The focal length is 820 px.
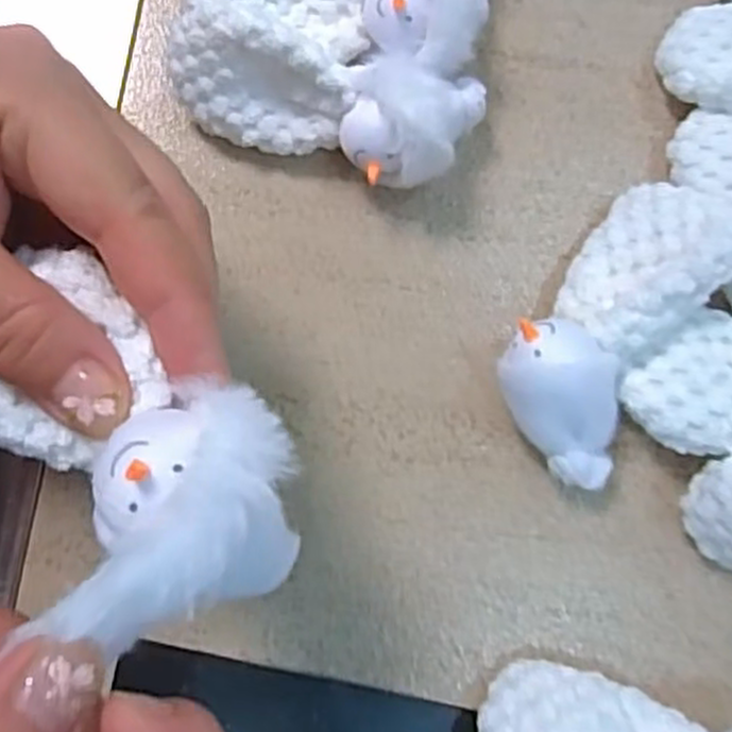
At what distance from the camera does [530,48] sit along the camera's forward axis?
0.846 feet

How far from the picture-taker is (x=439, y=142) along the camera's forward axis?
219 mm

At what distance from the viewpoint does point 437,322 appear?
250 mm

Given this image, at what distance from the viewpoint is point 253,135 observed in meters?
0.24

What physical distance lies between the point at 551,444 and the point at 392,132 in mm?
95

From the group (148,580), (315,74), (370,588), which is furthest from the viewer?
(370,588)

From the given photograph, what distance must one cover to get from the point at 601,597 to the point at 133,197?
0.17m

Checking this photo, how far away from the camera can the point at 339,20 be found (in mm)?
237

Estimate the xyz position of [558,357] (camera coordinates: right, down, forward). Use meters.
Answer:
(0.049, -0.004, 0.221)

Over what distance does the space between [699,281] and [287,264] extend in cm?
11.4

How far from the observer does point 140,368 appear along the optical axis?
0.16 metres

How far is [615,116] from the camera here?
0.849ft

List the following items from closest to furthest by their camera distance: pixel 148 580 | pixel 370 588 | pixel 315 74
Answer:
pixel 148 580
pixel 315 74
pixel 370 588

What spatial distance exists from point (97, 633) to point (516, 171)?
17.8 cm

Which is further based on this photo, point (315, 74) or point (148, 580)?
point (315, 74)

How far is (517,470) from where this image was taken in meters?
0.25

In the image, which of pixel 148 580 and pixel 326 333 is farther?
pixel 326 333

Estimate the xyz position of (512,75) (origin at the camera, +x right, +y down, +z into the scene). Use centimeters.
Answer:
(4.7, -9.5, 25.7)

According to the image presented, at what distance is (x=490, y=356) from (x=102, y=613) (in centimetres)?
14.1

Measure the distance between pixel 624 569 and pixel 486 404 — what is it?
5.7cm

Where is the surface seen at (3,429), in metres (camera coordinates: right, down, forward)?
(-0.072, 0.012, 0.162)

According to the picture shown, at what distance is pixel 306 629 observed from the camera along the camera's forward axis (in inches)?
9.44
